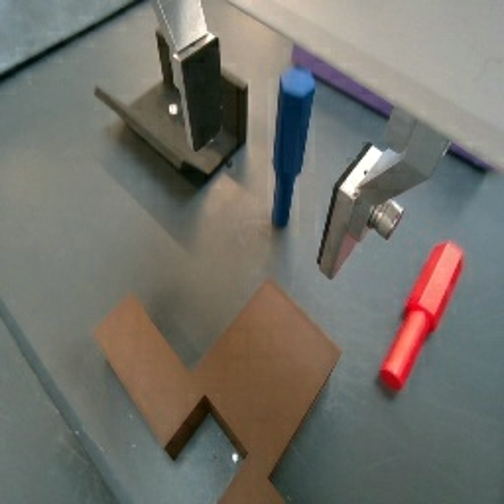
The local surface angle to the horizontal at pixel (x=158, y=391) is 1 degree.
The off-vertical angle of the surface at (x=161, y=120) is 90 degrees.
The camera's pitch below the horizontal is 55 degrees.
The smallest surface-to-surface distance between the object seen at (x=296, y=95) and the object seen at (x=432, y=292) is 99 mm.
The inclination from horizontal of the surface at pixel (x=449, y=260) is 1 degree.
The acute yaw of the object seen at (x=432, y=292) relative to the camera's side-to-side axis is 48 degrees.
